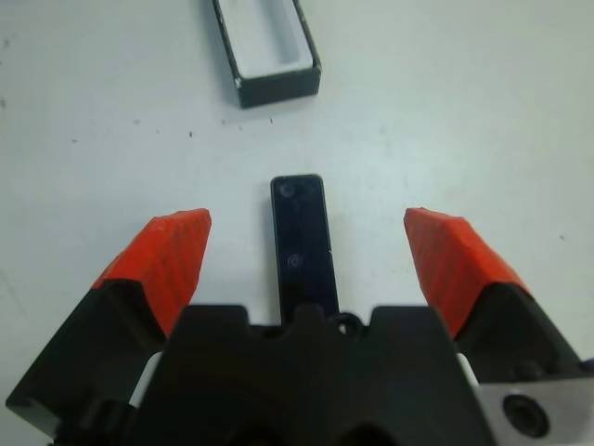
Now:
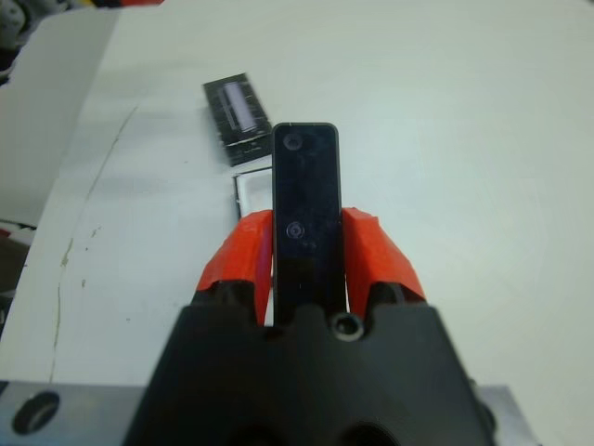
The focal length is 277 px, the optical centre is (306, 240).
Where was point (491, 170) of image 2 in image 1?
out of view
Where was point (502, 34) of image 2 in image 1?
out of view
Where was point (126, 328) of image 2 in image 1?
[76, 156]
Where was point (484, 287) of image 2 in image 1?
[519, 101]
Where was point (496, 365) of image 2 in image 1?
[527, 178]
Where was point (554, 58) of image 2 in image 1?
out of view
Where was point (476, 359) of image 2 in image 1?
[508, 172]
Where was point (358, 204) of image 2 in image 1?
[375, 1]
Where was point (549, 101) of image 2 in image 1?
out of view
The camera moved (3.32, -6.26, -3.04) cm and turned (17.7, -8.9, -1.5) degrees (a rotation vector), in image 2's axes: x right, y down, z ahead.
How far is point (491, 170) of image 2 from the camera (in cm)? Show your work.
Match in image 1: out of view, so can't triangulate
Depth by eye ≈ 24.2 cm
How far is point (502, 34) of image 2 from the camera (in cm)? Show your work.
Match in image 1: out of view, so can't triangulate
Depth by eye ≈ 34.3 cm
